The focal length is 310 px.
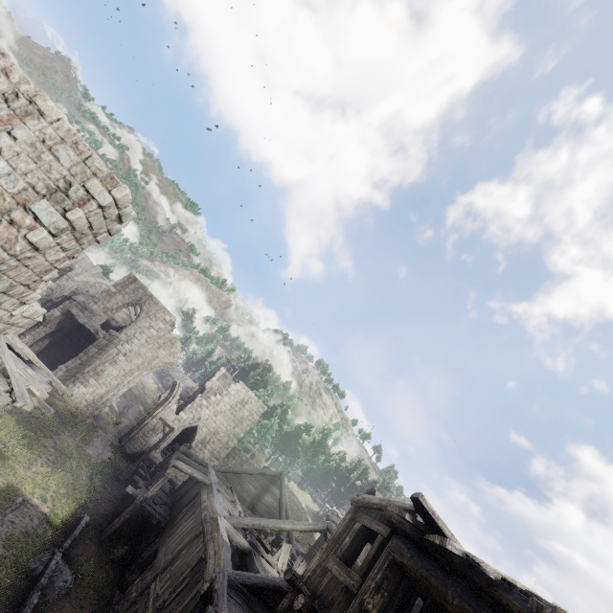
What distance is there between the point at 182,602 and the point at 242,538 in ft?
13.9

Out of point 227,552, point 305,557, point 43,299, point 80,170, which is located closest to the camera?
point 80,170

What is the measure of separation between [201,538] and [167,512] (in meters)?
7.05

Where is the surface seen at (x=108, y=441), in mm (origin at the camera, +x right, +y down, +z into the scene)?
(-16405, 11162, 25422)

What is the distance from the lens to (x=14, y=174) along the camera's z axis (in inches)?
266

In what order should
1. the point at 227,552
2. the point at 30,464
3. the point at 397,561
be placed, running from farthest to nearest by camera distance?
the point at 30,464 → the point at 227,552 → the point at 397,561

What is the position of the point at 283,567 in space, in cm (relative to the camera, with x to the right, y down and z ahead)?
(-110, 1279, 1502)

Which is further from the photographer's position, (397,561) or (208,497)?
(208,497)

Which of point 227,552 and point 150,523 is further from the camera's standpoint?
point 150,523

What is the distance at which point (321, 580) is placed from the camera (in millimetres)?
7703

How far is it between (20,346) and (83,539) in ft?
38.3

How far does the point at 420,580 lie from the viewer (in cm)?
590

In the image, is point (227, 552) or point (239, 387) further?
point (239, 387)

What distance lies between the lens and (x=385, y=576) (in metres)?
6.51

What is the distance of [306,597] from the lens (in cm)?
723

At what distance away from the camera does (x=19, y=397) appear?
7.38m

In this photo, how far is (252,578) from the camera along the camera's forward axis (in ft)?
33.3

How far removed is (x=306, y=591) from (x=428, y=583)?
11.4 feet

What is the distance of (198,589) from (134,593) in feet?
18.6

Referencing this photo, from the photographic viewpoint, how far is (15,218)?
6660mm

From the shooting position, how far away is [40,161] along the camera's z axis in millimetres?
7012

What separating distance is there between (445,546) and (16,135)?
1194 cm

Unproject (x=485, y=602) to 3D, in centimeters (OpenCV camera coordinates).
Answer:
(290, 482, 498)
